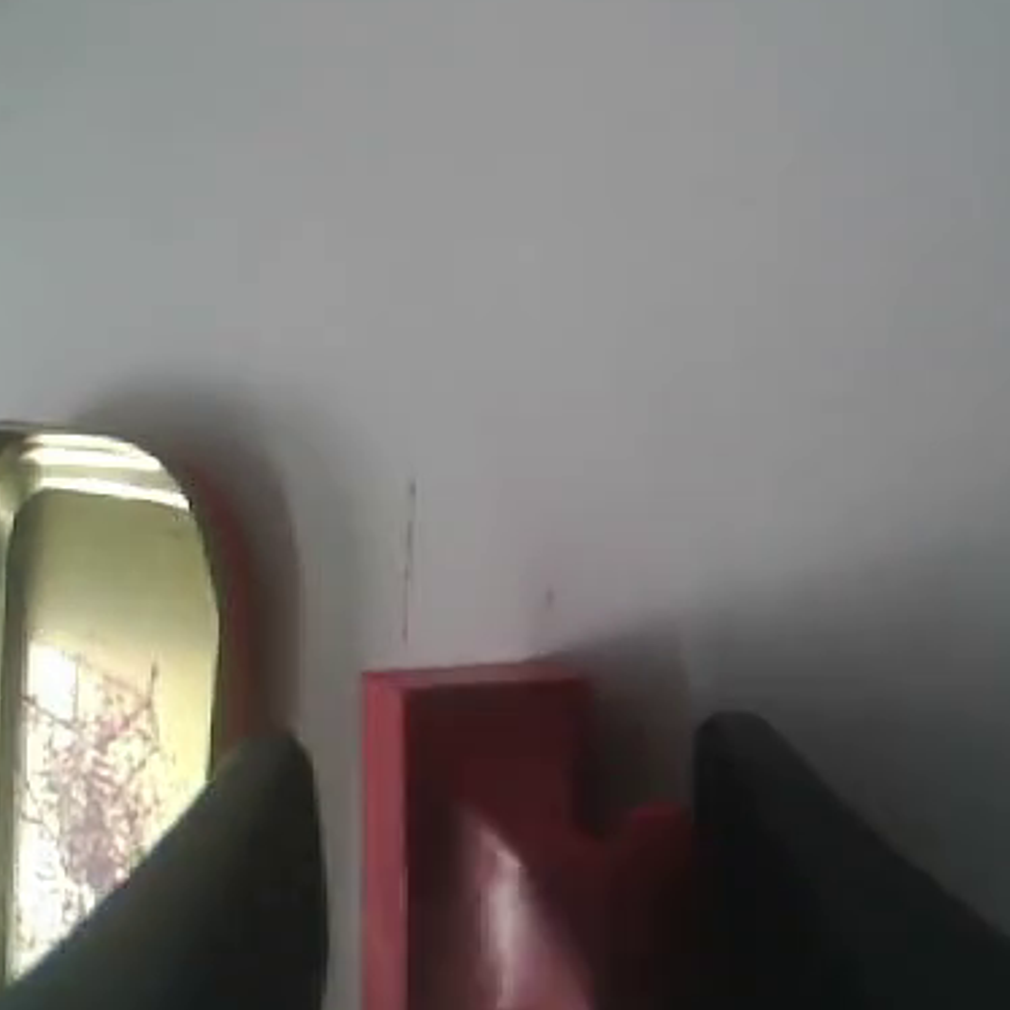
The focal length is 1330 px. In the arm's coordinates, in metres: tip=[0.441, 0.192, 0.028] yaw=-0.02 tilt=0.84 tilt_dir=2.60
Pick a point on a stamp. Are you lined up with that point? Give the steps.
Stamp: at (490, 889)
Spot straight below the gripper: (469, 858)
Gap right in the picture ≈ 0.003 m
Gap up in the picture ≈ -0.002 m
Picture right, in the arm's axes = (cos(yaw), sin(yaw)) = (cos(-0.02), sin(-0.02)) = (1.000, -0.020)
Picture up, in the arm's axes = (-sin(yaw), cos(yaw)) = (0.020, 1.000)
Move = gap right × picture right + gap up × picture up = 0.003 × (1.000, -0.020) + (-0.002) × (0.020, 1.000) = (0.003, -0.002) m
Goal = tip + move = (0.441, 0.192) + (0.003, -0.002) = (0.444, 0.190) m
Length of the move = √(0.003² + (-0.002)²) = 0.004 m
Lined up (within 0.02 m)? 0.004 < 0.02, so yes
